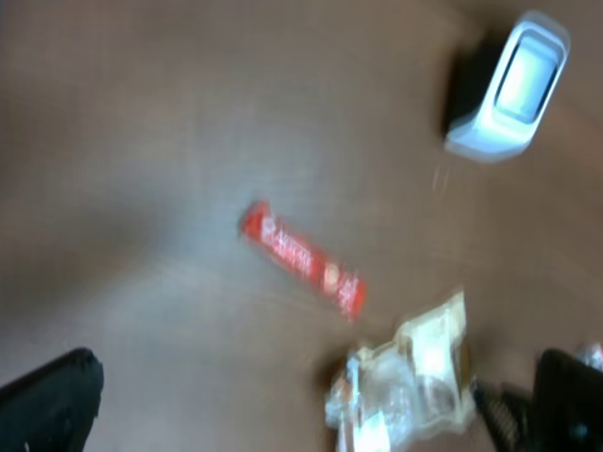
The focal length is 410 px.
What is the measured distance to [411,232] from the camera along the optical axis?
467 millimetres

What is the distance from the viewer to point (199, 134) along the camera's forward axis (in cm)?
36.3

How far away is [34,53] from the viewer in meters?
0.310

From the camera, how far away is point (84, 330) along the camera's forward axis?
33.0 centimetres

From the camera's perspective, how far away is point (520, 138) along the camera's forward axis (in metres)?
0.447

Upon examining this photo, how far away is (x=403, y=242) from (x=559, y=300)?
0.305 m

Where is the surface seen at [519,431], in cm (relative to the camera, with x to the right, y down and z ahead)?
(20.6, 19.4, 37.7)

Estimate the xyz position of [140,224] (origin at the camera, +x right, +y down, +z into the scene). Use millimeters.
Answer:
(-135, -2, 345)

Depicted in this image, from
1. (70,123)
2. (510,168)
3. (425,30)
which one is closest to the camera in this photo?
(70,123)

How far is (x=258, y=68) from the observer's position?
15.14 inches

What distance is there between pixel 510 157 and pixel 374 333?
29.9 cm

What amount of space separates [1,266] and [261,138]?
0.232 m

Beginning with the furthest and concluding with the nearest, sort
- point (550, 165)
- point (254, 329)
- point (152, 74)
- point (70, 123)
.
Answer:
1. point (550, 165)
2. point (254, 329)
3. point (152, 74)
4. point (70, 123)

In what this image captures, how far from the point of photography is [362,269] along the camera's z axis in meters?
0.440

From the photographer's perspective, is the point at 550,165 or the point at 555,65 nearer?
the point at 555,65

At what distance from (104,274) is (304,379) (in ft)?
0.712

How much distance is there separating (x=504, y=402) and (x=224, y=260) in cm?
31.0

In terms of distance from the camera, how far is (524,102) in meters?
0.435

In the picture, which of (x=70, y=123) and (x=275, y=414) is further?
(x=275, y=414)

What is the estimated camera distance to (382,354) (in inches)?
17.24

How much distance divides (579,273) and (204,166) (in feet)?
1.892

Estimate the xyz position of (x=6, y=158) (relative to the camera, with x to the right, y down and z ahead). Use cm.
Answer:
(-21.8, -5.0, 30.5)

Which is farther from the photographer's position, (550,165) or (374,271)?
(550,165)
